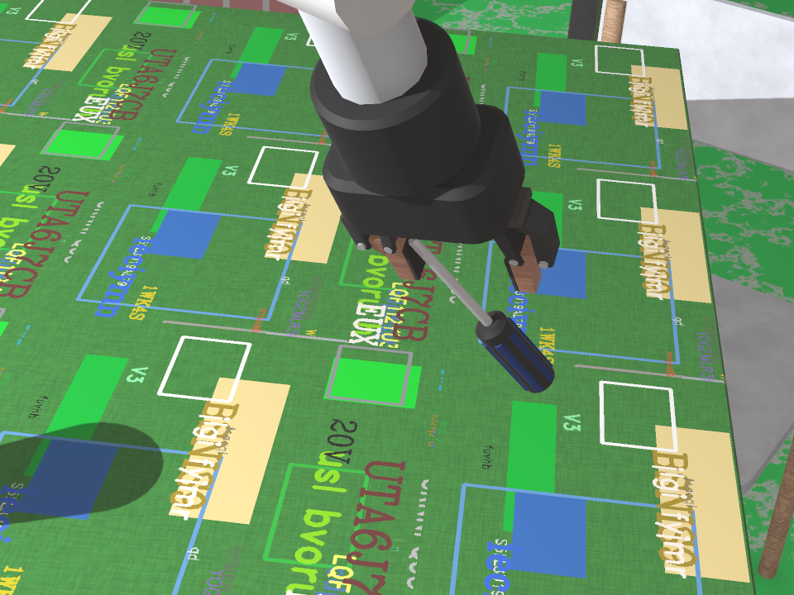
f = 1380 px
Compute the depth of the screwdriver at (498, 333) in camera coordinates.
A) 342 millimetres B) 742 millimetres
B
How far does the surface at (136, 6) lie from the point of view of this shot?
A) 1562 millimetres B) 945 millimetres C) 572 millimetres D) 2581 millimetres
A
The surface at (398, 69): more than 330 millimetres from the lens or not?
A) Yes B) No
A
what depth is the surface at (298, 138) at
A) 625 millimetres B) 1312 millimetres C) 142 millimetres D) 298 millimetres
B
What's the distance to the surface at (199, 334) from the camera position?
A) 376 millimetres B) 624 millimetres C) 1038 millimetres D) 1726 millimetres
C
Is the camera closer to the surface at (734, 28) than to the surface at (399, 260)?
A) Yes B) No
B
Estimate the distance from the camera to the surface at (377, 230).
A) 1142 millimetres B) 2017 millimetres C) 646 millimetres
C
